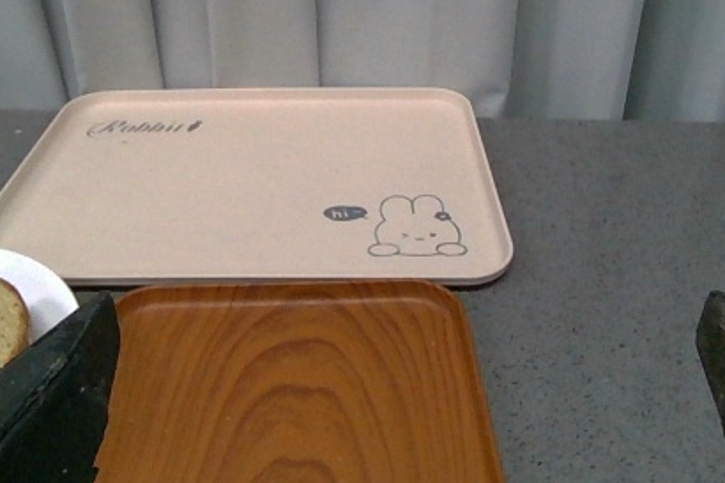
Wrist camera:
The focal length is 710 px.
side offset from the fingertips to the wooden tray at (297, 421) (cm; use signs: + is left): 2.9
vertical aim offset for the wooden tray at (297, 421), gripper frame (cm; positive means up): -23.8
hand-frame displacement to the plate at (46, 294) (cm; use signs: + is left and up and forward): 18.0, -21.0, 23.9
